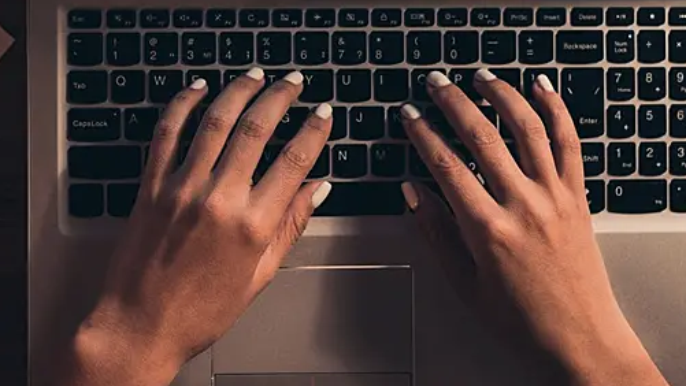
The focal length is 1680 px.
depth reading for the laptop keyboard (cm): 87.3
